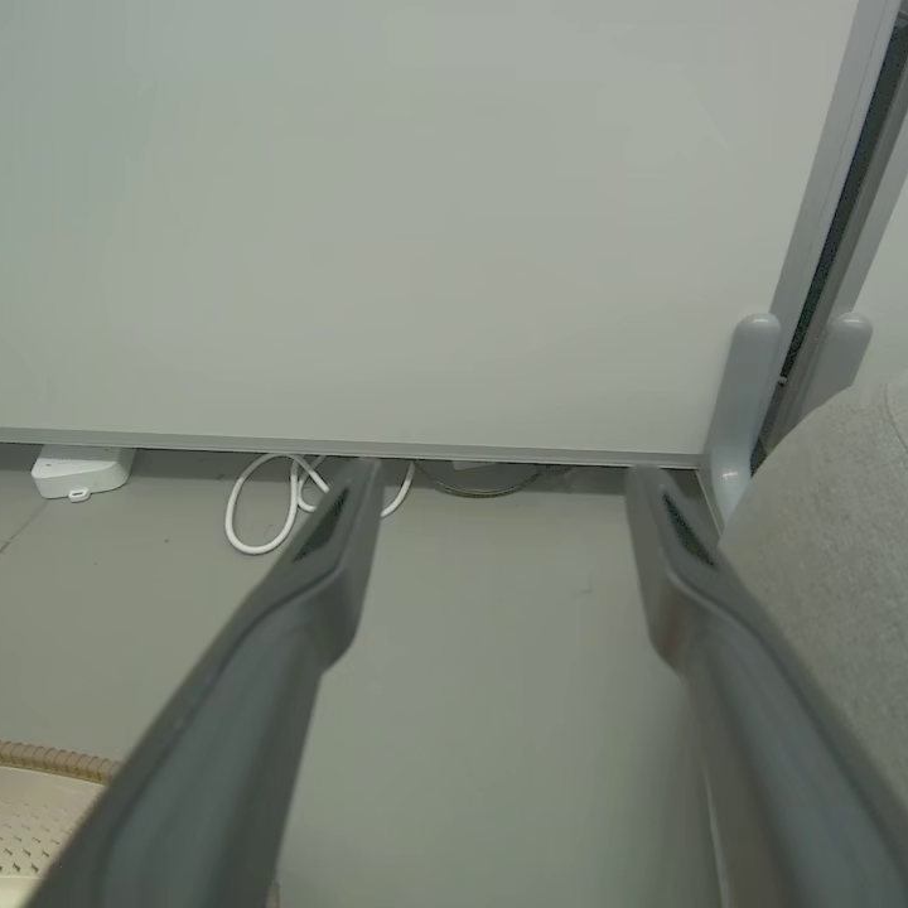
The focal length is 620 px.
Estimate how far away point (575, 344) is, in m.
0.55
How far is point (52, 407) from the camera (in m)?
0.62
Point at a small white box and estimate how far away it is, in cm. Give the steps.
Location: (76, 471)
Opposite edges: (32, 472), (127, 475)
Size in pixels = sqrt((127 - 32)^2 + (475 - 472)^2) = 95 px
Actual size: about 9.7 cm
Depth = focal length * actual size / size in pixels = 620 * 9.7 / 95 = 63.3 cm
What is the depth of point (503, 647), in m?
0.54
